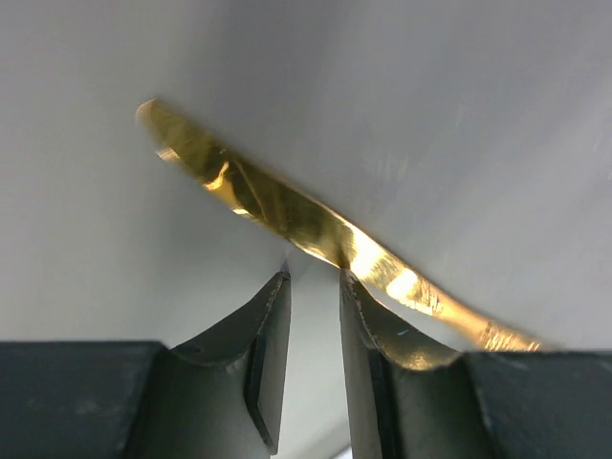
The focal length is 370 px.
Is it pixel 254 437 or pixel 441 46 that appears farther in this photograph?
pixel 441 46

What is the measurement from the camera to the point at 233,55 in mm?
108

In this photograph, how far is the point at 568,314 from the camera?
0.171 metres

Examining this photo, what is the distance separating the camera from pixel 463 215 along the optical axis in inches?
5.55

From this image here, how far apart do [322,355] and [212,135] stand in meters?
0.111

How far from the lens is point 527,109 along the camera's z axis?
12.1 centimetres

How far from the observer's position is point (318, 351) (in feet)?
0.570

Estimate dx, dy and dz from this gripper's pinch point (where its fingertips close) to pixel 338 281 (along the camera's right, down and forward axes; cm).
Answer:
(1.1, 0.2, 0.4)

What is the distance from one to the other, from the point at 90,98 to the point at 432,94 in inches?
4.14

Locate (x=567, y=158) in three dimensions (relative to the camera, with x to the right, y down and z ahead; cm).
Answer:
(9.1, -2.6, 13.1)

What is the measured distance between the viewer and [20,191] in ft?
0.411

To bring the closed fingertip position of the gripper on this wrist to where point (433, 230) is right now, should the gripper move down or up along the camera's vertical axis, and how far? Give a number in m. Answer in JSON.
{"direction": "up", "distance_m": 0.019}

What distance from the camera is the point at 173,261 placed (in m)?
0.143

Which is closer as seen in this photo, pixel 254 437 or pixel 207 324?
pixel 254 437

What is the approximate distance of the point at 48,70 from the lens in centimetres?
10.7

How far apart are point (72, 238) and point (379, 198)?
113mm

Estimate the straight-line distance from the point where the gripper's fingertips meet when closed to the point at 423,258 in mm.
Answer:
45

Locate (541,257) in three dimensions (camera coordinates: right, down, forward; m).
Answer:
(0.096, 0.011, 0.153)

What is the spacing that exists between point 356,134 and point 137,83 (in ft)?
0.226

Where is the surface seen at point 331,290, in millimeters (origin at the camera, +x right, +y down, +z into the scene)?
(8, 25, 155)

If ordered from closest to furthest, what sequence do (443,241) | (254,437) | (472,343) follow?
1. (254,437)
2. (443,241)
3. (472,343)

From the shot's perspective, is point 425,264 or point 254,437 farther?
point 425,264

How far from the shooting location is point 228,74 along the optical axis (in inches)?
4.36

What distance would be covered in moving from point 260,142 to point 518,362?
104mm

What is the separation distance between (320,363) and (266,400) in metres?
0.105

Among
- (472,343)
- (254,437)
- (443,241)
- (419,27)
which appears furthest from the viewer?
(472,343)

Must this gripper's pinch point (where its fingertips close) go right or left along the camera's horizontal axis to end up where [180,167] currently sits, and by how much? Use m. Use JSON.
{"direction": "left", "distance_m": 0.044}
